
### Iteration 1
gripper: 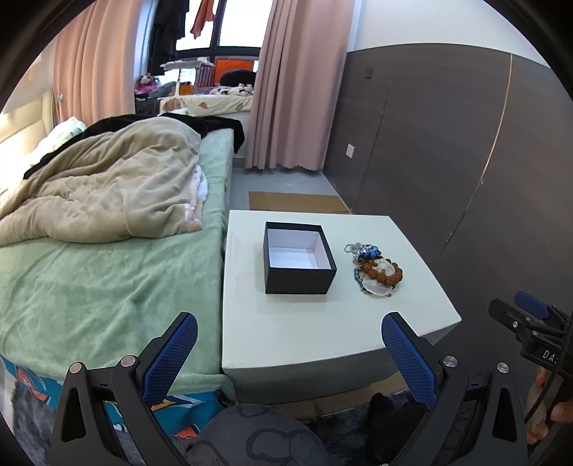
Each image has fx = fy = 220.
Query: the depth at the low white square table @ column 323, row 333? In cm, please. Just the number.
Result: 30.8
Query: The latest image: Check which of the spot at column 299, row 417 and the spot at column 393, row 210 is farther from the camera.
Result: spot at column 393, row 210

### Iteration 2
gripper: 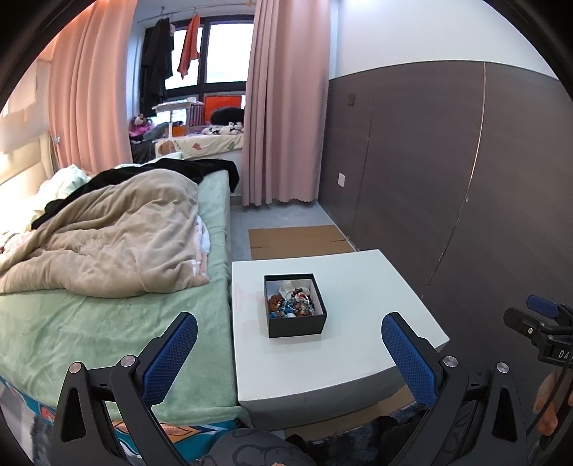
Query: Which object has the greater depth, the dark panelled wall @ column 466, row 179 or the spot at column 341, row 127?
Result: spot at column 341, row 127
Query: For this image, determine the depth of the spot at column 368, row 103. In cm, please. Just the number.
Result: 109.3
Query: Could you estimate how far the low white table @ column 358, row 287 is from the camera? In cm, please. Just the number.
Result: 53.1
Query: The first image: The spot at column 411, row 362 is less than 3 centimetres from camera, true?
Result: No
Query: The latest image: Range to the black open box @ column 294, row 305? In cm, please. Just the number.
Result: 44.2
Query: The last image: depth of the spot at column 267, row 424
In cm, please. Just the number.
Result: 43.2
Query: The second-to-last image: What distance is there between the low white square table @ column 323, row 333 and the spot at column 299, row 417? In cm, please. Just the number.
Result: 45.9
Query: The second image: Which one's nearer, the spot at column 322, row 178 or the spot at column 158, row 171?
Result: spot at column 158, row 171
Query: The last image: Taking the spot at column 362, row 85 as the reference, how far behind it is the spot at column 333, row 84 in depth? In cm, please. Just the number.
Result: 35.7
